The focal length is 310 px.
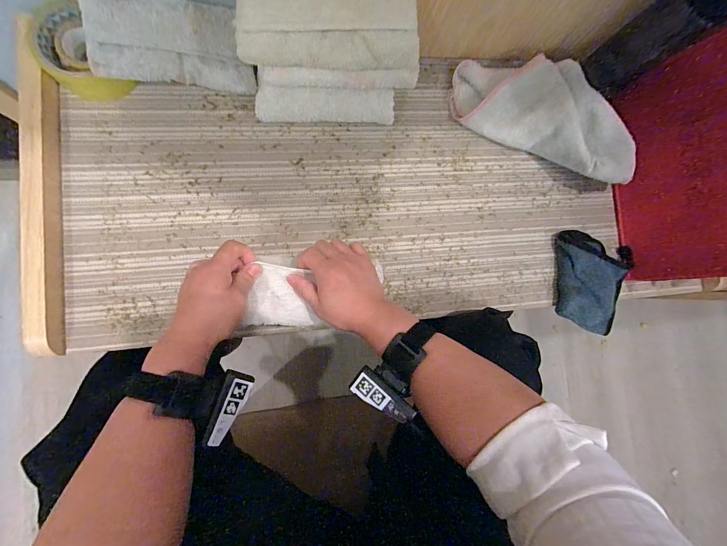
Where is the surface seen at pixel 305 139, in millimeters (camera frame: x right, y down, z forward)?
(-81, -185, 438)

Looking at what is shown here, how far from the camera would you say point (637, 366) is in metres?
1.171

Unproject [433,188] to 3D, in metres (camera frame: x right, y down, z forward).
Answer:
(0.103, -0.125, 0.463)

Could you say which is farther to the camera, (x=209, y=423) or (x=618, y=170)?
(x=618, y=170)

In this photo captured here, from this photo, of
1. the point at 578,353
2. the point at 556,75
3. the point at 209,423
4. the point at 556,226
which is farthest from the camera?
the point at 578,353

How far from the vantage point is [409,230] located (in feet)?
1.488

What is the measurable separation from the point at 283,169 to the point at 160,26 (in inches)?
7.53

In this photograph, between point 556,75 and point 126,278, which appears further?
point 556,75

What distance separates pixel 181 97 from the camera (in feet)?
1.362

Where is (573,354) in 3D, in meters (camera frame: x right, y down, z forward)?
(0.670, 0.262, 1.003)

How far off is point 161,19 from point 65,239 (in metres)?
0.280

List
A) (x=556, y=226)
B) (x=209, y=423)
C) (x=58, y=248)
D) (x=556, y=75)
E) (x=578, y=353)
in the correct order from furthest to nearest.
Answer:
(x=578, y=353) → (x=556, y=226) → (x=556, y=75) → (x=58, y=248) → (x=209, y=423)

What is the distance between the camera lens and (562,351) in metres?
1.001

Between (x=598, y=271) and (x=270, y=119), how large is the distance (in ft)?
1.737

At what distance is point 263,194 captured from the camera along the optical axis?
1.391ft

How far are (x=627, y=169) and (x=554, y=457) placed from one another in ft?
1.456

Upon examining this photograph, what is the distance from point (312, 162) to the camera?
43.7cm

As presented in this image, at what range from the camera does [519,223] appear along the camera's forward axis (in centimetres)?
48.4

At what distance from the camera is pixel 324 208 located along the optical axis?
43.6 cm

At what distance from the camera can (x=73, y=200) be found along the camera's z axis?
0.389m

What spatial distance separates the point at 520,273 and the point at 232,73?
48.4 cm

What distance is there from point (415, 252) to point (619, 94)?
1.352ft

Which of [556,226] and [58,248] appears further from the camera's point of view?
[556,226]
